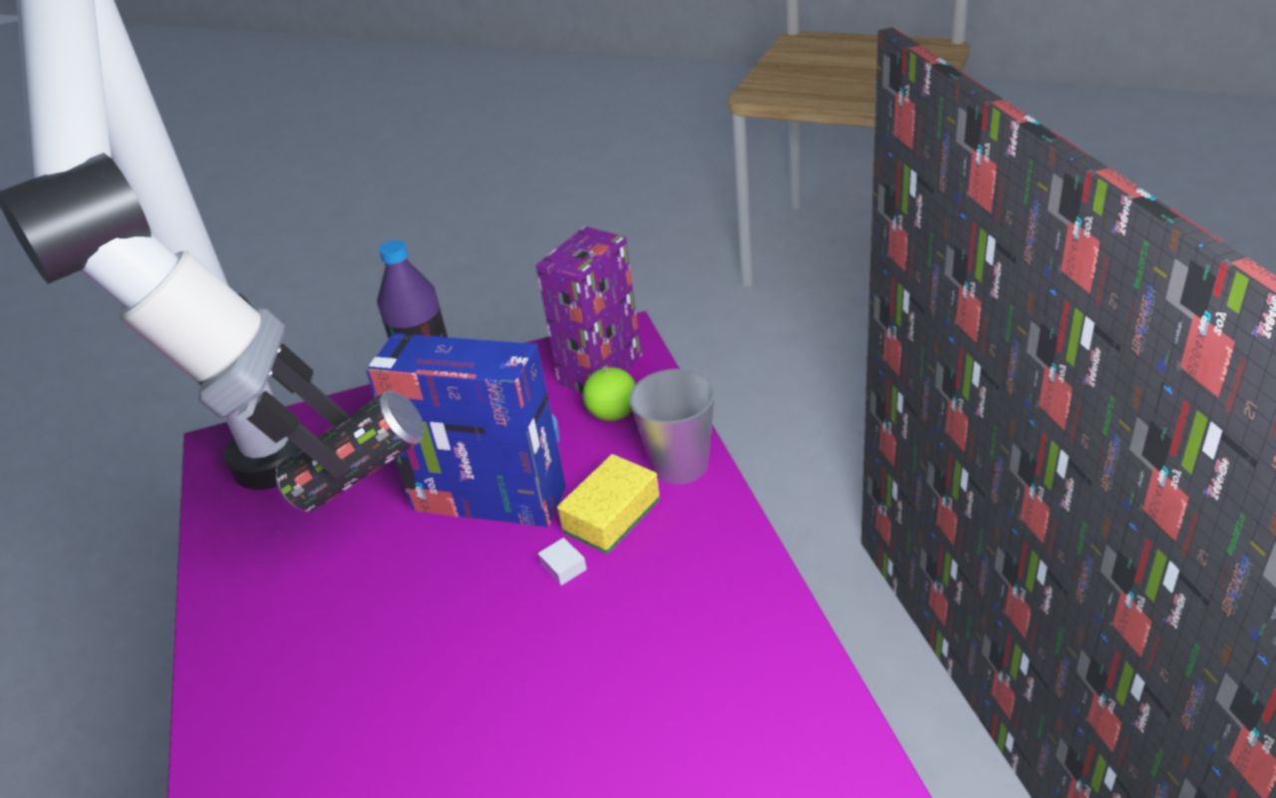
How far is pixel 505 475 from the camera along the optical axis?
1103 mm

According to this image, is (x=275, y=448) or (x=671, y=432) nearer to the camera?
(x=671, y=432)

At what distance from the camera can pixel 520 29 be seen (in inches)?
152.29

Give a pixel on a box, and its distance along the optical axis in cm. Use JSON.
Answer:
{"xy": [475, 427], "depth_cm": 106.9}

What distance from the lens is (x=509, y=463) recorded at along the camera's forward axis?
1.090 metres

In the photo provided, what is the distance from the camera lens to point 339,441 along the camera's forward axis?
931 mm

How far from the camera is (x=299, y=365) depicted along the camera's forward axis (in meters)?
0.941

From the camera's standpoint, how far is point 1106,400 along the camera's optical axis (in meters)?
1.064

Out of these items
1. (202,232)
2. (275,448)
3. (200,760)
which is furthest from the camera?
(275,448)

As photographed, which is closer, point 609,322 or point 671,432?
point 671,432

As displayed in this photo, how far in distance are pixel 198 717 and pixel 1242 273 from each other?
0.977m

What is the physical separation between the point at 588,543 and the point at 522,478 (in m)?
0.095

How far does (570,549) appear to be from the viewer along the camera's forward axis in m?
1.088

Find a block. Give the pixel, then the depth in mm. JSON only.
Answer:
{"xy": [562, 561], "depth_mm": 1077}

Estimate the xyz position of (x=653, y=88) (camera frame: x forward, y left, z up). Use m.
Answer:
(3.507, -0.050, 1.013)

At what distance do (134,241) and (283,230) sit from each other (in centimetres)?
230.9

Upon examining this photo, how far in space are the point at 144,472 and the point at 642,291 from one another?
45.94 inches

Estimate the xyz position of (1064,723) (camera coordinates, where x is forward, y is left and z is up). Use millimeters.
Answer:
(1331, -528, -402)

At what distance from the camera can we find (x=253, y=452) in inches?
48.10
